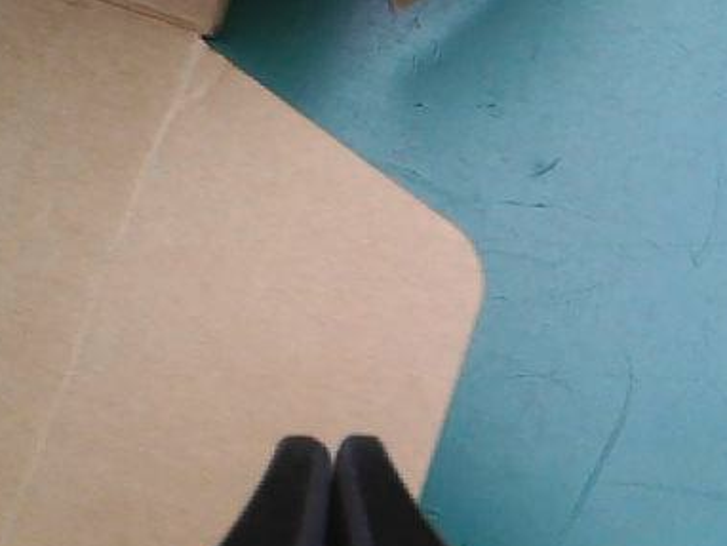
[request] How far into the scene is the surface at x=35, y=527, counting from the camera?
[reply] 24.6cm
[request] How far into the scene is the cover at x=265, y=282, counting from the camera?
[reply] 25.5cm
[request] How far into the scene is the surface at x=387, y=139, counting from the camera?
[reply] 26.1cm
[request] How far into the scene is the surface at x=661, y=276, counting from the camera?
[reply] 25.3cm
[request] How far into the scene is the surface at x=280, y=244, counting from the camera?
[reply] 25.7cm
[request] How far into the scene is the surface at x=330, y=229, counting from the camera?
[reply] 25.7cm
